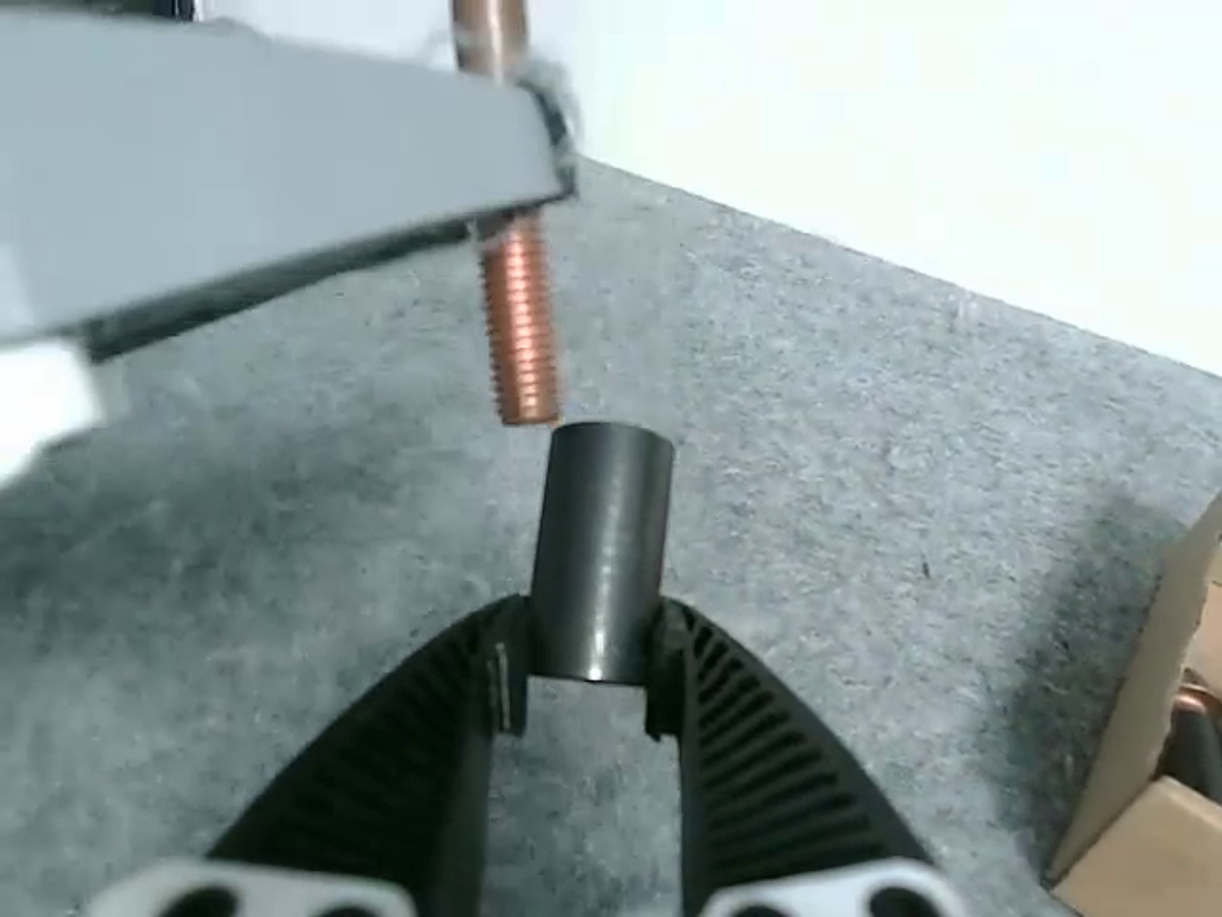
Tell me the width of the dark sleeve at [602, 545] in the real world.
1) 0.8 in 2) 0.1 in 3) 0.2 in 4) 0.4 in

1)

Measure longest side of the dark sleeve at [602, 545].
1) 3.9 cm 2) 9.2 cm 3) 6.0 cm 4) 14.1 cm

1)

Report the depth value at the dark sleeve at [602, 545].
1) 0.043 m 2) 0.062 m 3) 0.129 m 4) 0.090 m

3)

